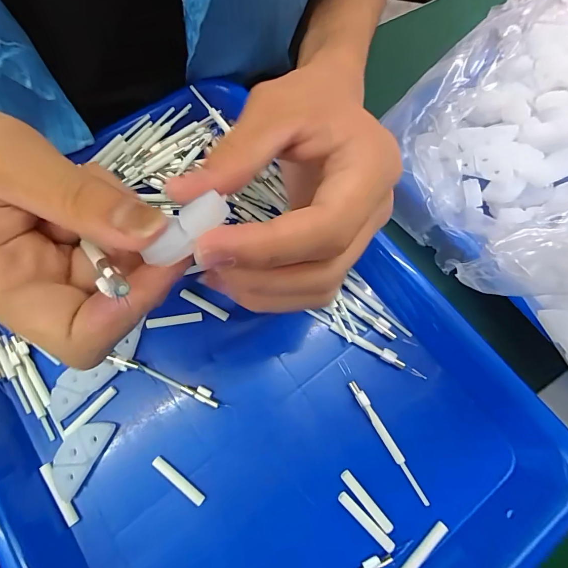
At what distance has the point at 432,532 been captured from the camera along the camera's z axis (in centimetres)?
19.1

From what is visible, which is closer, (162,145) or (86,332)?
(86,332)

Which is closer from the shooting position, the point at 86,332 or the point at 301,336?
the point at 86,332

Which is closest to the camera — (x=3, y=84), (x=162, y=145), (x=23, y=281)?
(x=23, y=281)

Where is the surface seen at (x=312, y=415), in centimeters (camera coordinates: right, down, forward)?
(1.5, 7.5, 21.0)

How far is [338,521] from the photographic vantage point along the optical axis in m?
0.190

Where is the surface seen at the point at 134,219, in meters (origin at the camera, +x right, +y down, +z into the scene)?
(-0.049, -0.021, 0.113)

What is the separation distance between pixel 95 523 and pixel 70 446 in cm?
4.1

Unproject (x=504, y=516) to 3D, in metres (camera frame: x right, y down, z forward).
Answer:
(0.109, 0.115, 0.188)

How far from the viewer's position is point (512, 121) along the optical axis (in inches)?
10.08

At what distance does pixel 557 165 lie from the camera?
0.813 feet

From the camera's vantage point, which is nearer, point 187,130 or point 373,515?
point 373,515

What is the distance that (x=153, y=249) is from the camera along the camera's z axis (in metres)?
0.116

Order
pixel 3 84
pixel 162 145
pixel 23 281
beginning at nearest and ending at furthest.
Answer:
pixel 23 281 → pixel 3 84 → pixel 162 145

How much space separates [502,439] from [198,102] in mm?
281

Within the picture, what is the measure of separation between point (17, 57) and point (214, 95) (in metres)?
0.115

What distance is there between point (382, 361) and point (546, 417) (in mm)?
82

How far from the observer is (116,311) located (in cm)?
11.7

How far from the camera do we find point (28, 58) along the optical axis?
173 mm

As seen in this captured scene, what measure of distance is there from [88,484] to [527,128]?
35.1 cm

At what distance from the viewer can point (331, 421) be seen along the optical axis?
20.8cm

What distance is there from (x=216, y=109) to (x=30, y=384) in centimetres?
21.2

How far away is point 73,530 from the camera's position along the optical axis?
0.181m
